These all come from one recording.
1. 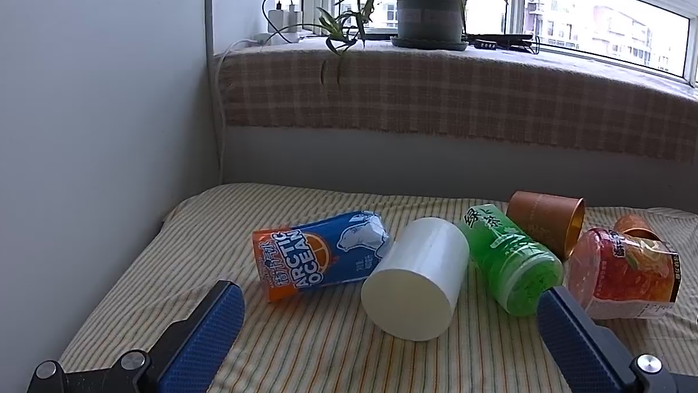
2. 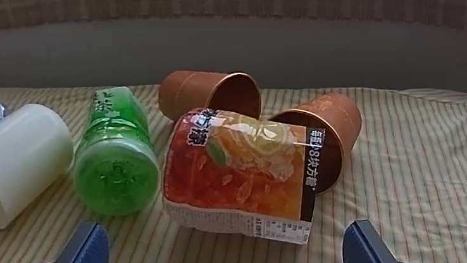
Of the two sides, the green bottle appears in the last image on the left.
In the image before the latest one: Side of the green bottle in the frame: right.
